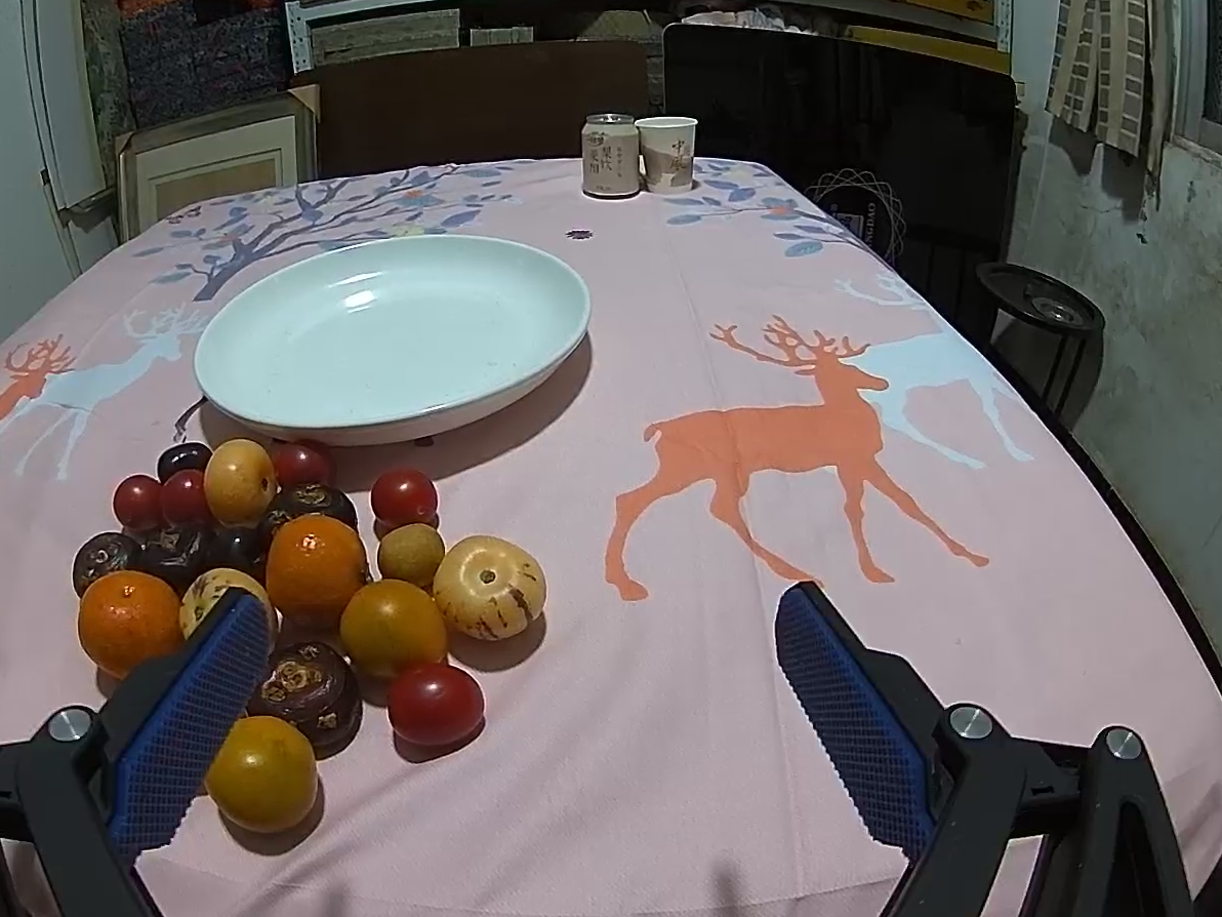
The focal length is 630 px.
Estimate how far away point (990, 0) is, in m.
1.058
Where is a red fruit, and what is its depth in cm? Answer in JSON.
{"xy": [405, 499], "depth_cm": 27.3}
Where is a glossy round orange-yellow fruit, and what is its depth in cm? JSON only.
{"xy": [125, 613], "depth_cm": 19.8}
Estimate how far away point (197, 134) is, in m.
1.434
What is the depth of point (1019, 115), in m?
1.187
